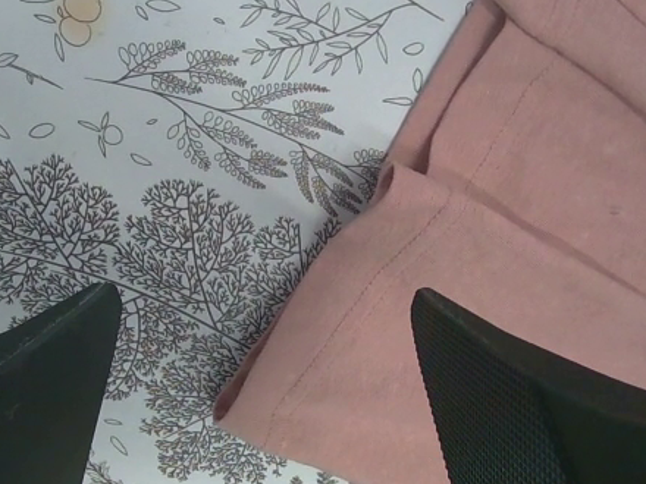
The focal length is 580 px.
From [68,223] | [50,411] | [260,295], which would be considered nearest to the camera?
[50,411]

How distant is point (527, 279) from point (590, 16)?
0.09 metres

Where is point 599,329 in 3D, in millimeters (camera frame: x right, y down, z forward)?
(99, 31, 218)

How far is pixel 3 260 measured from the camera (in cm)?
16.6

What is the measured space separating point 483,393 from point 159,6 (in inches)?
5.09

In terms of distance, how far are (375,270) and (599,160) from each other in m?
0.09

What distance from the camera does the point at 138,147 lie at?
16.6cm

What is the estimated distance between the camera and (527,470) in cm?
8.7

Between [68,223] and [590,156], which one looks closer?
[68,223]

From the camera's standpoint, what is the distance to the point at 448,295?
7.79 inches

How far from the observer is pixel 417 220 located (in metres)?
0.17

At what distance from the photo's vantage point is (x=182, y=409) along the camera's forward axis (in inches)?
7.68

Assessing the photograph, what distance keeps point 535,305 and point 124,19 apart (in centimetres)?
16.3

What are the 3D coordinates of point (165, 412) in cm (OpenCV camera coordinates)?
(-5.4, 5.9, 19.4)

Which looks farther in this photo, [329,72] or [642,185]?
[642,185]

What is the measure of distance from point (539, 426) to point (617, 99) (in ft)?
0.49

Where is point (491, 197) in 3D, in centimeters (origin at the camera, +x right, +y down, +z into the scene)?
(5.5, -1.5, 19.5)

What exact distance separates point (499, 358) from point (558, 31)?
12.4 cm

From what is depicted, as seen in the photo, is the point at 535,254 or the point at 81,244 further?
the point at 535,254

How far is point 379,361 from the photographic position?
0.668 feet

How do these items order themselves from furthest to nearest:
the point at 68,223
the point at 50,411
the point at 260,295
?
the point at 260,295 → the point at 68,223 → the point at 50,411

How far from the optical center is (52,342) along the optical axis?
0.335 ft

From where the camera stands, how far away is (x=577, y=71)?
18.8 cm
